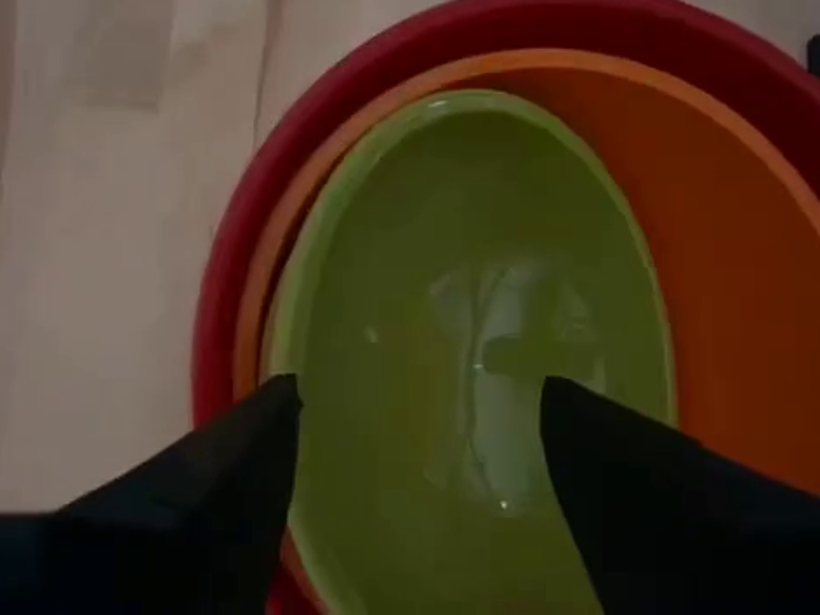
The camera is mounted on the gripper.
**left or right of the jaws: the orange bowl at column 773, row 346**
That's right.

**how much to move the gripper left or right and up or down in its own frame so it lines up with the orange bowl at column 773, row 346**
Move 136 mm right and 30 mm down.

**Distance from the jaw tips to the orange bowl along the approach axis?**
Approx. 96 mm.

